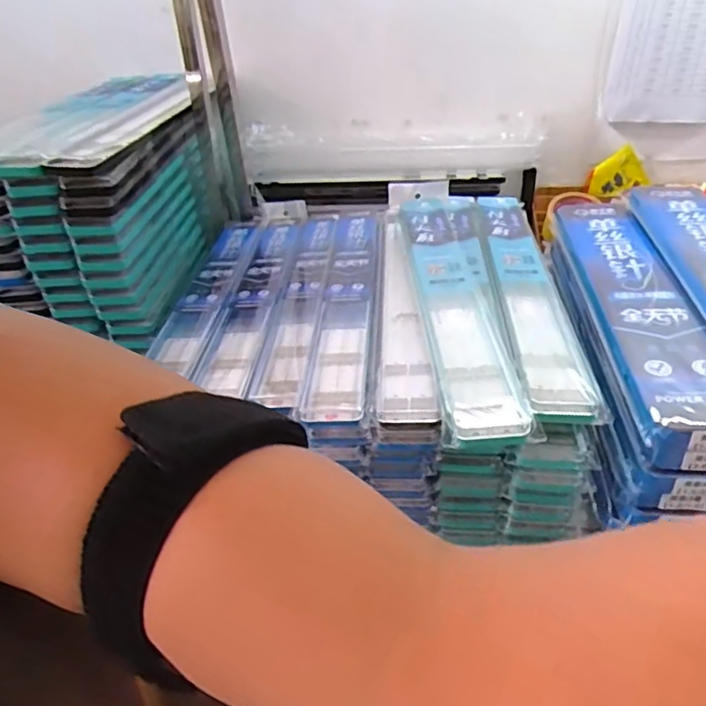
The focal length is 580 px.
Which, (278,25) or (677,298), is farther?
(278,25)

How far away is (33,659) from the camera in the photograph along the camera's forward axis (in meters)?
1.00

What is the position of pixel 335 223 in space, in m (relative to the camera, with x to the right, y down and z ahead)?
(-0.025, -0.191, 0.856)

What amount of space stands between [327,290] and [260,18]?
439 millimetres

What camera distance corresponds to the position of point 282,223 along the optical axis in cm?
91.7

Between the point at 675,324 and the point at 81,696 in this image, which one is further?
the point at 81,696

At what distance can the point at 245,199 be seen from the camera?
3.071 ft

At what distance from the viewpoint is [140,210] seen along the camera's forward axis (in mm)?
721

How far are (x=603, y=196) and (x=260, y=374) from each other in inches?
27.84

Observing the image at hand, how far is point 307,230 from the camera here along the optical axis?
87.0 centimetres

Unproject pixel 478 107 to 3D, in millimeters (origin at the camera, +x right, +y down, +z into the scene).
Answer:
(208, -407, 960)

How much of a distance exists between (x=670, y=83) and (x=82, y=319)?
0.92m

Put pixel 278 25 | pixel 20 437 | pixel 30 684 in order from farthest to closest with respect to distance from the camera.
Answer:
pixel 30 684, pixel 278 25, pixel 20 437

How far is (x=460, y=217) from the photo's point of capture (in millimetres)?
798

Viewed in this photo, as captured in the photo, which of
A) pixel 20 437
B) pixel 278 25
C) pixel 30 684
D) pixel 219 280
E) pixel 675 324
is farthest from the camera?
pixel 30 684

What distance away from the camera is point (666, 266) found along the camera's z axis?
63.3 centimetres

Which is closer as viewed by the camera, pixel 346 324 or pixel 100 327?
pixel 346 324

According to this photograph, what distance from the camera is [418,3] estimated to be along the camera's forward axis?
893 millimetres

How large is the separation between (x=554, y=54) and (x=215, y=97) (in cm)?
52.5

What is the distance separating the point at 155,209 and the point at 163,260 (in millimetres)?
67

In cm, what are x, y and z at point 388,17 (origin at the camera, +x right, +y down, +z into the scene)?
(5.5, -52.5, 90.6)

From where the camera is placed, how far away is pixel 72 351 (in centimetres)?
31.2

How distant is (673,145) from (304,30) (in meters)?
0.62
